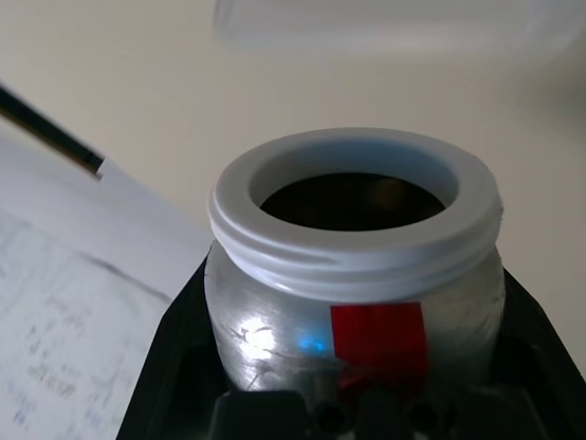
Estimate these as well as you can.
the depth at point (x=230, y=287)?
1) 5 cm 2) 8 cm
2
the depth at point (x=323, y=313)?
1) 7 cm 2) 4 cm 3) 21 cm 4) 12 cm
1
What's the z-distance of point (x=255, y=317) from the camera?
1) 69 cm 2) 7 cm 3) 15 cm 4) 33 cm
2
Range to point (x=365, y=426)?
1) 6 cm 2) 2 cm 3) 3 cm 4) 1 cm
1
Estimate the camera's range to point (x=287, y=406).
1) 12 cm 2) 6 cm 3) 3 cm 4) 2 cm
2
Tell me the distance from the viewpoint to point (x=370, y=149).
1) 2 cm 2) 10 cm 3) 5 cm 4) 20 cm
2
